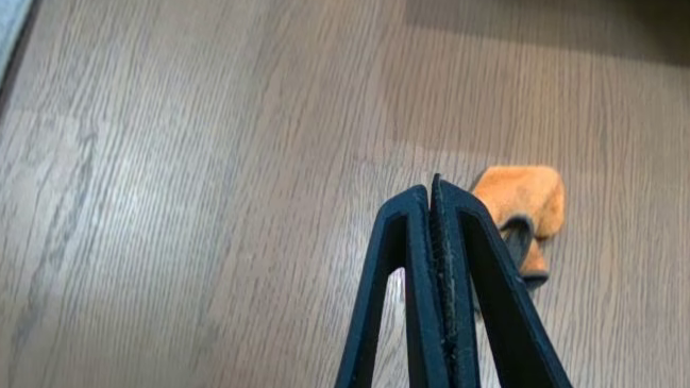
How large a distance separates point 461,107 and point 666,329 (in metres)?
0.328

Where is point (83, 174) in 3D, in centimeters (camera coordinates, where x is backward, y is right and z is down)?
(-74.7, -28.1, -2.0)

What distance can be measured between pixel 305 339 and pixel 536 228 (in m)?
0.265

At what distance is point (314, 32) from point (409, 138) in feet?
0.577

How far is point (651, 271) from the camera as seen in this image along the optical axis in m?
0.722

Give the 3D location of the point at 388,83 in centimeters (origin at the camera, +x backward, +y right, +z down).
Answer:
(-79.8, 5.0, -12.8)

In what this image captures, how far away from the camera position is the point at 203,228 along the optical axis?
726 mm

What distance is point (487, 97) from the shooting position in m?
0.795

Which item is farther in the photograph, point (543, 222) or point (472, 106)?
point (472, 106)

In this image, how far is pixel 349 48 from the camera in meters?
0.814

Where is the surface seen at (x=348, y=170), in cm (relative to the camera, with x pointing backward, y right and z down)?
(-75.4, 0.3, -2.6)

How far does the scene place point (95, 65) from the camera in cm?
79.8

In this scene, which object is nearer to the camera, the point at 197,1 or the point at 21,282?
the point at 21,282

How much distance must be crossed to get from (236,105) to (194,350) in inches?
10.87

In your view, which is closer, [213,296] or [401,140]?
[213,296]

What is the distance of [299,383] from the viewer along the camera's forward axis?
0.668 metres

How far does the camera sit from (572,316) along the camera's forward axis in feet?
2.299

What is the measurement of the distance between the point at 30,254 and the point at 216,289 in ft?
0.645

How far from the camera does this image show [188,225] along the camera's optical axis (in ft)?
2.386

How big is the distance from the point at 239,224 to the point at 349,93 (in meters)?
0.199

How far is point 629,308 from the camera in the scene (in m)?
0.704
